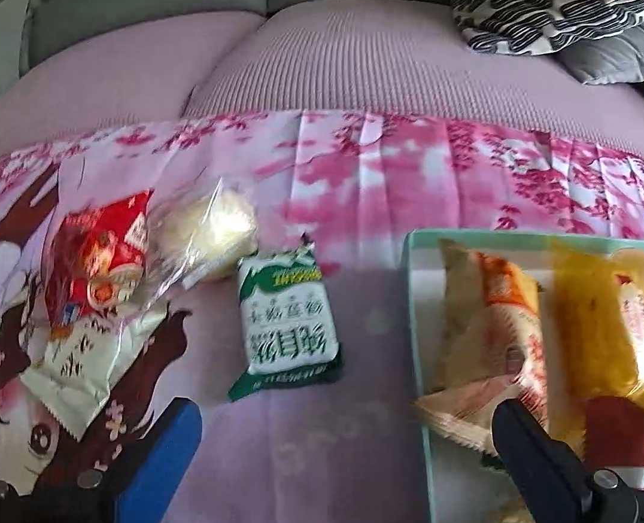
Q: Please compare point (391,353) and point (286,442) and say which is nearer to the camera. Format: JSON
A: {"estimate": "point (286,442)"}
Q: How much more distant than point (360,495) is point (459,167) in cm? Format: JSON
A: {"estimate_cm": 13}
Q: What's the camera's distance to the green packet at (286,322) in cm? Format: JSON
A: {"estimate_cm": 16}
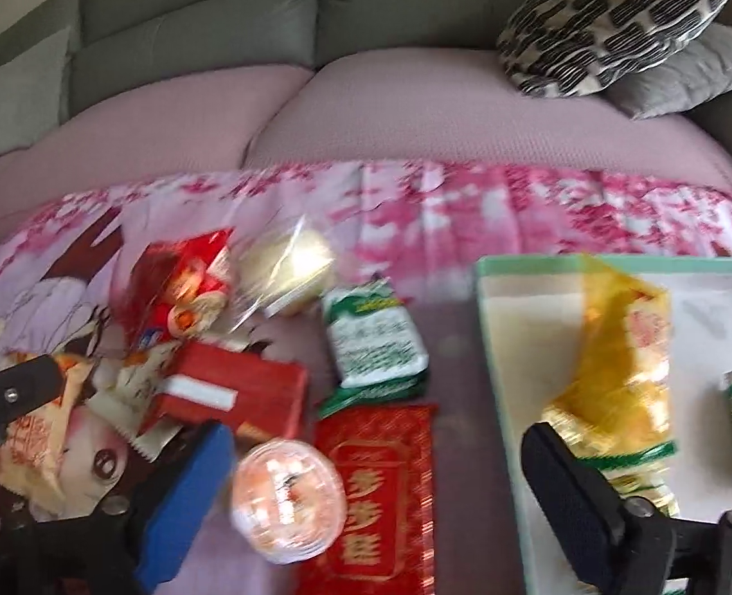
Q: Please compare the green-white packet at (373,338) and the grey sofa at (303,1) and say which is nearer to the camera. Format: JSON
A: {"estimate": "green-white packet"}
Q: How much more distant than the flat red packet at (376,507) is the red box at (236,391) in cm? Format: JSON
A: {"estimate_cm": 2}
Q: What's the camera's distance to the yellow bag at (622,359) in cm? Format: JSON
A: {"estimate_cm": 14}
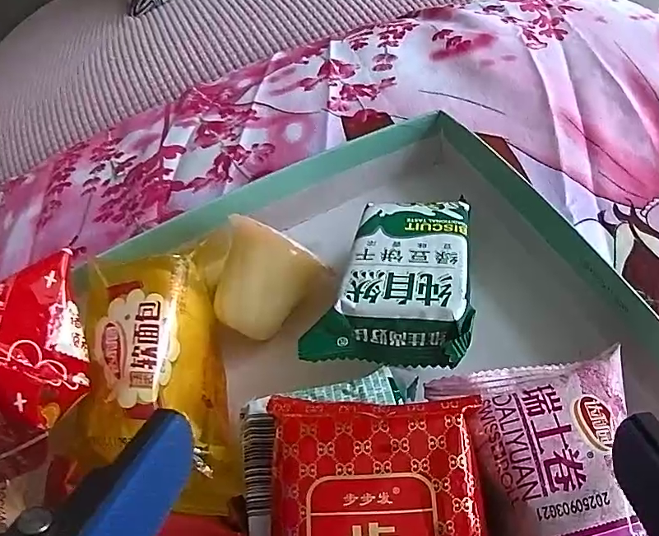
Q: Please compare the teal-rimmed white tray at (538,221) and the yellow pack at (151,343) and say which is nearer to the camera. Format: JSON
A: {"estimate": "yellow pack"}
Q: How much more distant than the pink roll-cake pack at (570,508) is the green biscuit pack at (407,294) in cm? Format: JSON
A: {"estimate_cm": 5}
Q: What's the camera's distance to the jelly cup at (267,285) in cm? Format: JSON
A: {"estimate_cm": 18}
